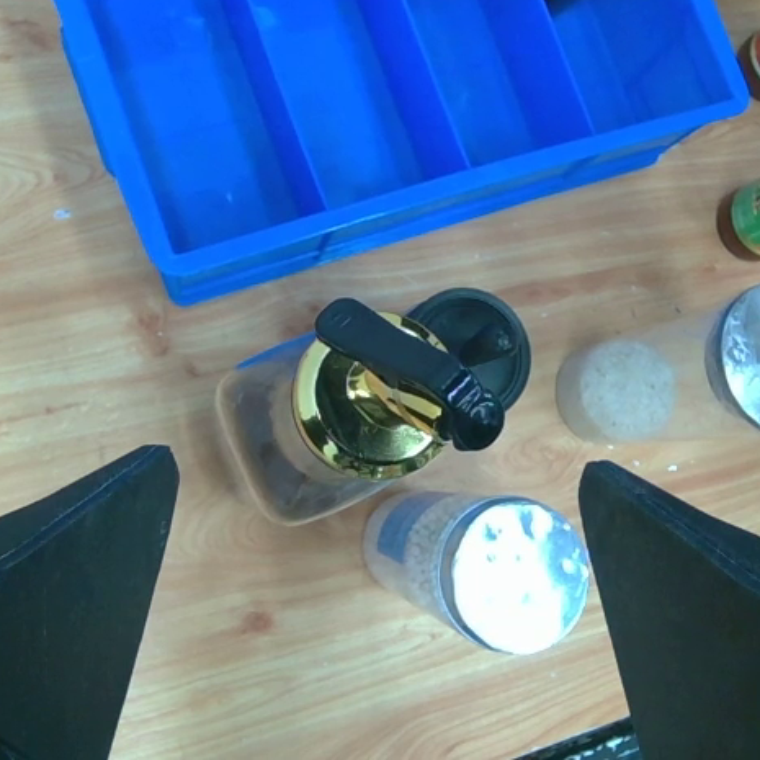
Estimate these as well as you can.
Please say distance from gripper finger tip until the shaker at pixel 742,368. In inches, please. ~8.4 in.
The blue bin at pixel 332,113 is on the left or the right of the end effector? Left.
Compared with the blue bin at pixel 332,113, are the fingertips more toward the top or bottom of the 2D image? Bottom.
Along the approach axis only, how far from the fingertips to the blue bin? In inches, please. ~12.4 in.
